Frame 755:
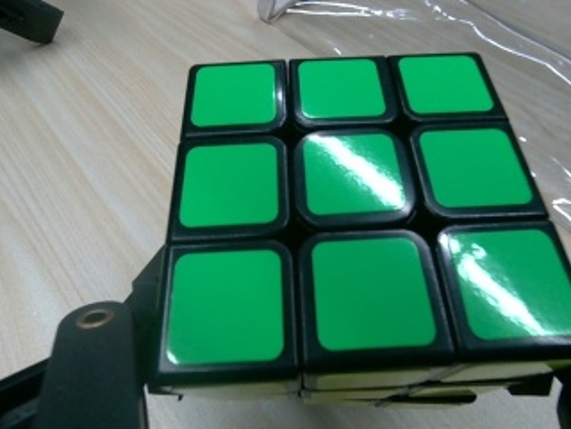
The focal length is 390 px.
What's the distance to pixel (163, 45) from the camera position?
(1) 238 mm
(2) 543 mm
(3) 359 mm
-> 1
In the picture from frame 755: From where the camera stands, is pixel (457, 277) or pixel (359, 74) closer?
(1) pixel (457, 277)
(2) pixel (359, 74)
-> 1
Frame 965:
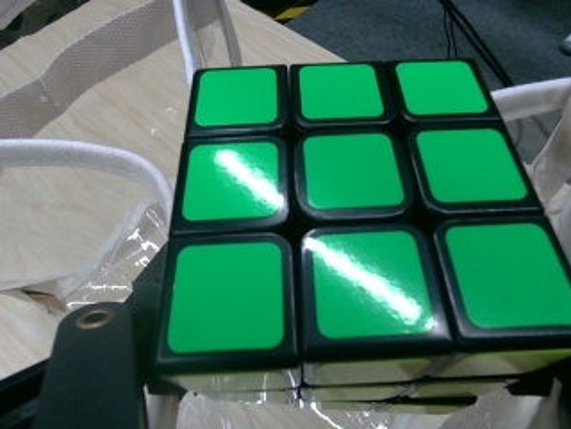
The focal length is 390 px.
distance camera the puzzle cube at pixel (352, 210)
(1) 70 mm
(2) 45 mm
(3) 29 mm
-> 1
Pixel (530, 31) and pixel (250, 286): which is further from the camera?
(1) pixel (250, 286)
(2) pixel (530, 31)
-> 2
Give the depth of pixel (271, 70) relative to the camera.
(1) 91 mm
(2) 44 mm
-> 1
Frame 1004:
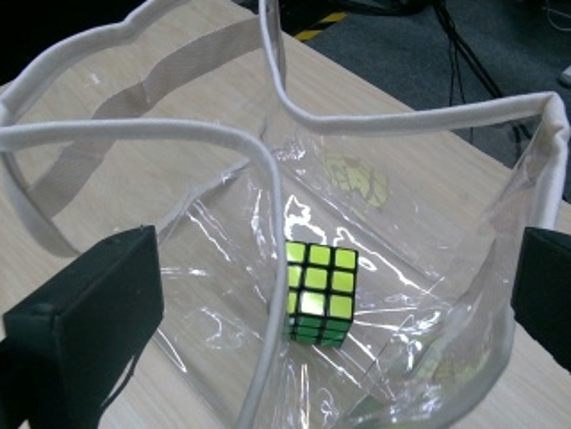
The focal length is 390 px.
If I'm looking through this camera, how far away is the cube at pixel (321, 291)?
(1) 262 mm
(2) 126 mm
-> 1
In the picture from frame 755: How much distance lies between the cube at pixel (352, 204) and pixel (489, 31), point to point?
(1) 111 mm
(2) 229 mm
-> 2
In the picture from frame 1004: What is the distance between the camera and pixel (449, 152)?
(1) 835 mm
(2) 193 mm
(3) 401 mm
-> 3
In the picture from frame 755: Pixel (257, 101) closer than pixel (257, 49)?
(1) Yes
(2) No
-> 1
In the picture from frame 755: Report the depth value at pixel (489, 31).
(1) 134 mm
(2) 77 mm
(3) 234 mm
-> 3
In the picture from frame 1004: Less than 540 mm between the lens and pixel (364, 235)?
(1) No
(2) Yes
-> 2
